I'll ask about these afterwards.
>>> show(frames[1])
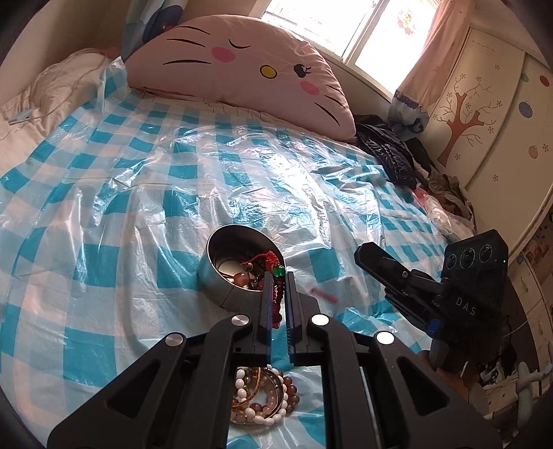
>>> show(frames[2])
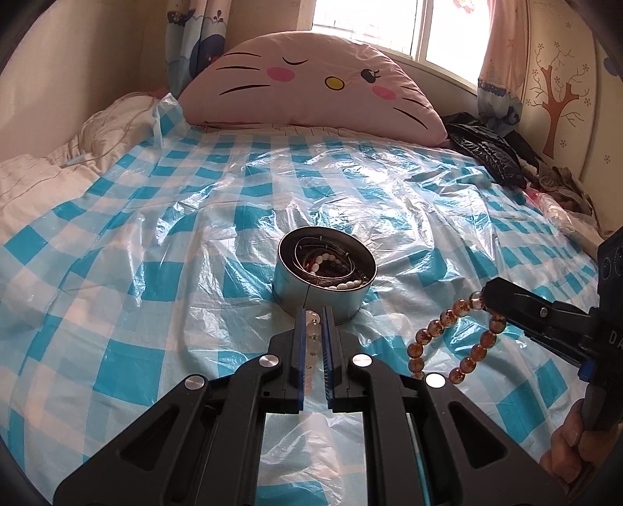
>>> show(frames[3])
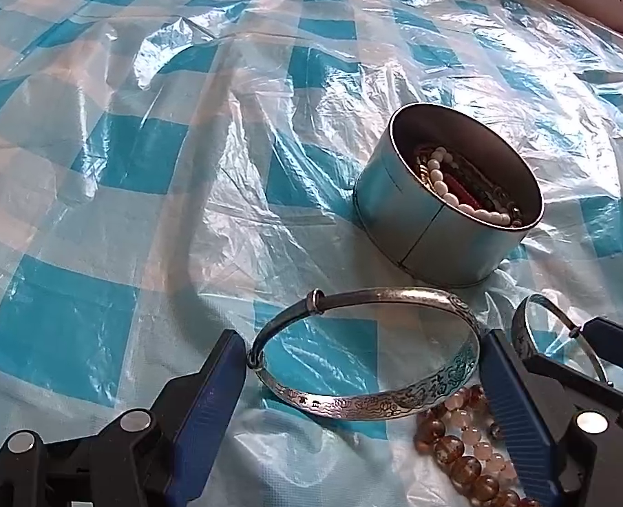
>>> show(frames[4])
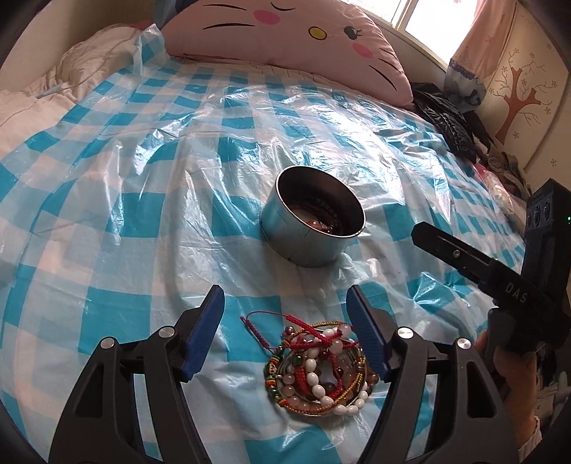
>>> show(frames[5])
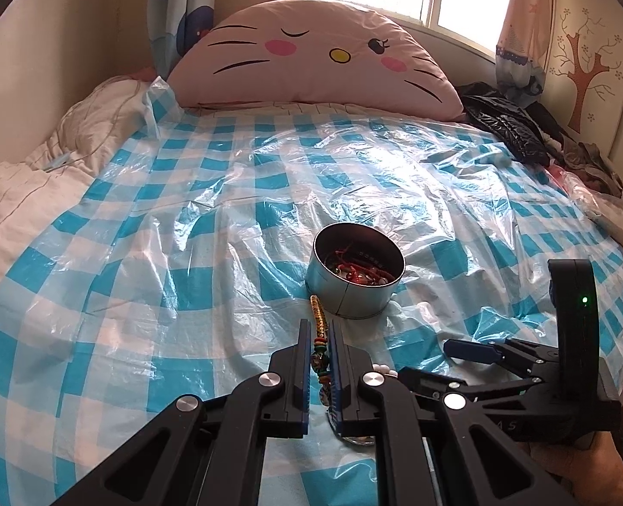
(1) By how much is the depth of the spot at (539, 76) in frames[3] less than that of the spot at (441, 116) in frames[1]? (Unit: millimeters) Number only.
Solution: 770
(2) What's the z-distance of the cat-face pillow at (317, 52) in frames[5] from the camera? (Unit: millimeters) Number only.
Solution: 687
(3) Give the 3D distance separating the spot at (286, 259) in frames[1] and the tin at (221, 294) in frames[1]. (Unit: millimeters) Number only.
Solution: 128
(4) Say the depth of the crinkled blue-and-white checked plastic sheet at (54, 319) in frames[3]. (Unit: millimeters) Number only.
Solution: 143
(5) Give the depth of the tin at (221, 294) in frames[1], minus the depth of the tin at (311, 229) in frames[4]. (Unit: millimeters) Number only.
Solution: 37
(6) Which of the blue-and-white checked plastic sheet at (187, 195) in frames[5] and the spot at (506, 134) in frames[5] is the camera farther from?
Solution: spot at (506, 134) in frames[5]
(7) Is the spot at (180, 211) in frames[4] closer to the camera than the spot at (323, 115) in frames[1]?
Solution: yes
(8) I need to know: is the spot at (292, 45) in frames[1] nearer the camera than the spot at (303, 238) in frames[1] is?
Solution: no
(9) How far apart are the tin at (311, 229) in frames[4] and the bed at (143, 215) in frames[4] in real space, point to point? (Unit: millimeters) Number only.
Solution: 158
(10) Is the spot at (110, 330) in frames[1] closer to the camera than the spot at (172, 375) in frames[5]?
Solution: yes
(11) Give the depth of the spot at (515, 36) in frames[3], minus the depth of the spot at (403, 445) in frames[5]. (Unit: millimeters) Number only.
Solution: 429
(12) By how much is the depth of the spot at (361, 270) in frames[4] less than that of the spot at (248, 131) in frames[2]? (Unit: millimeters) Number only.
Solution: 517
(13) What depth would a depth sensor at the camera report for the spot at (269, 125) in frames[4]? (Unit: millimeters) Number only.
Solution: 358
